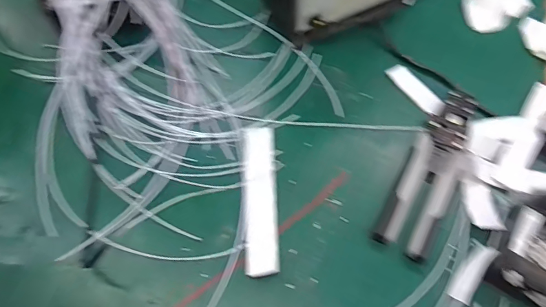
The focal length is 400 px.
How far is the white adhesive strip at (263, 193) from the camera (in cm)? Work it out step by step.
Opposite edges: (256, 127), (263, 277)
True size ≈ 14.1 cm
Apparent size = √((263 - 256)² + (277 - 127)²) = 150 px
Distance from the camera = focal length × true size / apparent size = 400 × 14.1 / 150 = 37.6 cm
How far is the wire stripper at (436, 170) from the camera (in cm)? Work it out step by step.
Opposite edges: (475, 102), (405, 253)
True size ≈ 16.7 cm
Apparent size = √((475 - 405)² + (253 - 102)²) = 166 px
Distance from the camera = focal length × true size / apparent size = 400 × 16.7 / 166 = 40.2 cm
